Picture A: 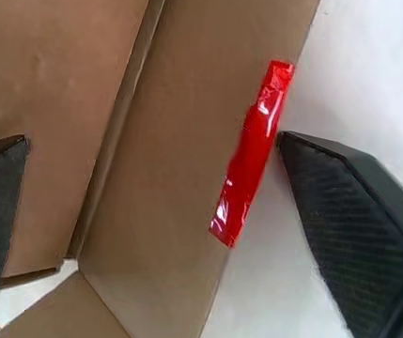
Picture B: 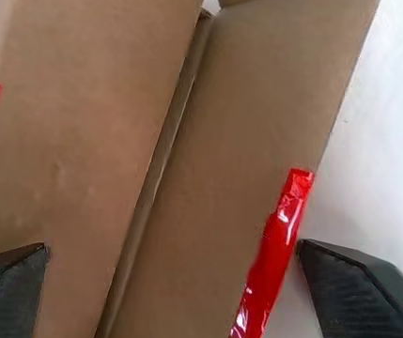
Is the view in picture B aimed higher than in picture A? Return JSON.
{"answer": "yes"}
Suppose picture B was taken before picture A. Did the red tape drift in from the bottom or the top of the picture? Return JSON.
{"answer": "the bottom"}
